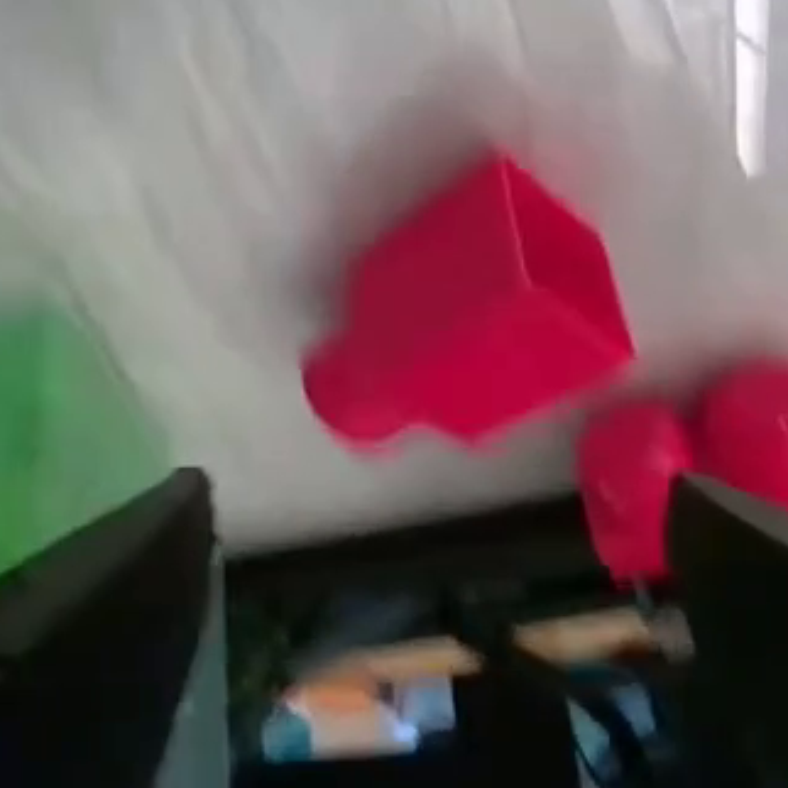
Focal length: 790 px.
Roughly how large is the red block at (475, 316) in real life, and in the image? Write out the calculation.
True size ≈ 6.4 cm
Opposite edges: (321, 420), (596, 236)
Size in pixels = √((596 - 321)² + (420 - 236)²) = 331 px
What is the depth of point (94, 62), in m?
0.129
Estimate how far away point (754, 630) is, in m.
0.088
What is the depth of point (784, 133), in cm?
14.6
